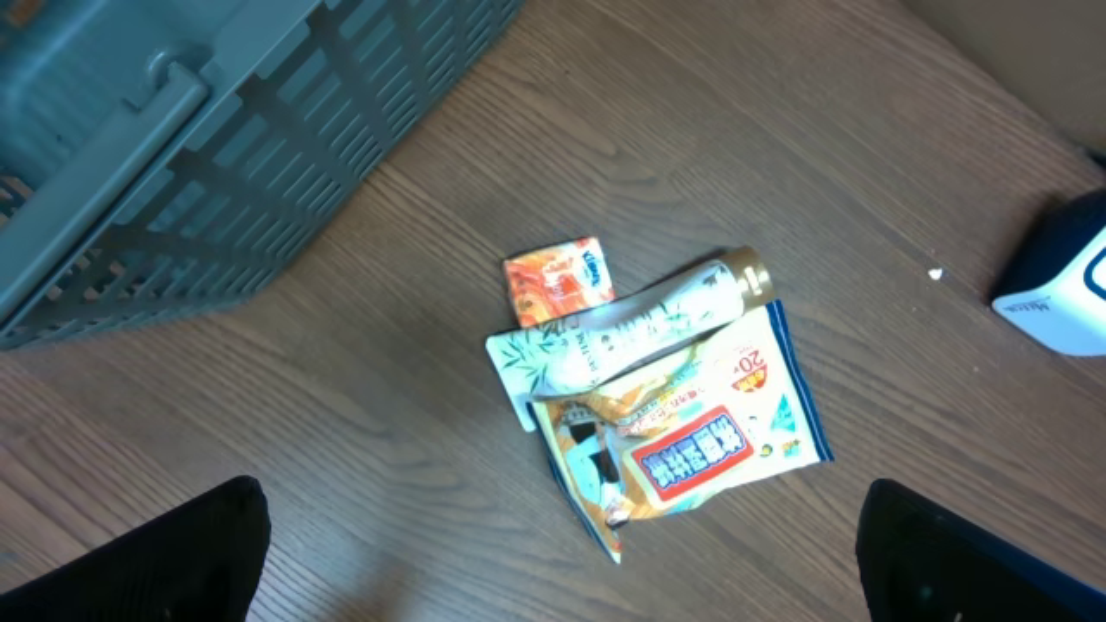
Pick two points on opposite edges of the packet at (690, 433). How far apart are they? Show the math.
Physical size ≈ 20.3 cm
Edges: (562, 488), (805, 384)
Size in pixels = sqrt((805 - 562)^2 + (488 - 384)^2) = 264 px
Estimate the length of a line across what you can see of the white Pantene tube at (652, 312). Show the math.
Physical size ≈ 21.2 cm
Edges: (505, 386), (760, 259)
Size in pixels = sqrt((760 - 505)^2 + (386 - 259)^2) = 285 px
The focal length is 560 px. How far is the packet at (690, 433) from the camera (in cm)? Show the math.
Depth = focal length * physical size / size in pixels = 560 * 20.3 / 264 = 43.1 cm
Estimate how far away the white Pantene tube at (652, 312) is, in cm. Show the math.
Depth = focal length * physical size / size in pixels = 560 * 21.2 / 285 = 41.7 cm
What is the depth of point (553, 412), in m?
0.398
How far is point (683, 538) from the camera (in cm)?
44.9
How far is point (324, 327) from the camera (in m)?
0.428
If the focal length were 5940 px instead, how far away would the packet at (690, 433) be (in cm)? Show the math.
Depth = focal length * physical size / size in pixels = 5940 * 20.3 / 264 = 456.8 cm
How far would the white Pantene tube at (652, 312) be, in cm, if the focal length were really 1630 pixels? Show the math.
Depth = focal length * physical size / size in pixels = 1630 * 21.2 / 285 = 121.2 cm
